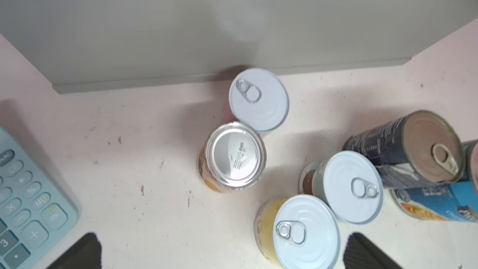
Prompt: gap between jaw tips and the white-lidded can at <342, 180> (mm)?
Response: roughly 238 mm

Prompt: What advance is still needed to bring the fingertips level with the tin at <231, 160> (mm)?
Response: Roughly 145 mm.

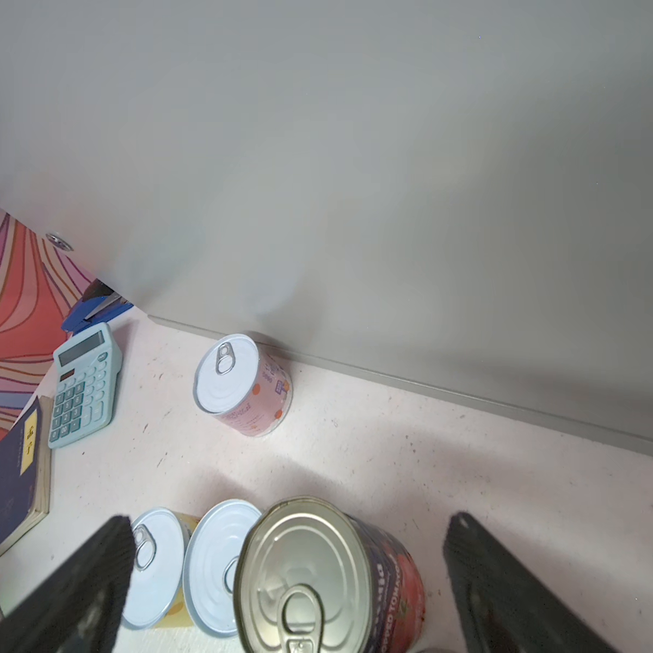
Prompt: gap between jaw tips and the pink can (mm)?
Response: roughly 223 mm

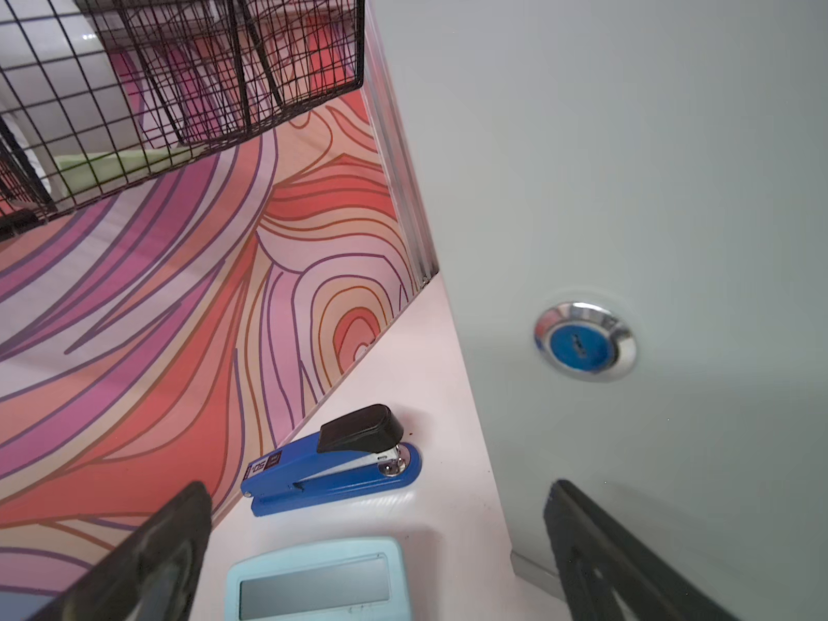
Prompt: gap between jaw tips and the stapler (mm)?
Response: roughly 200 mm

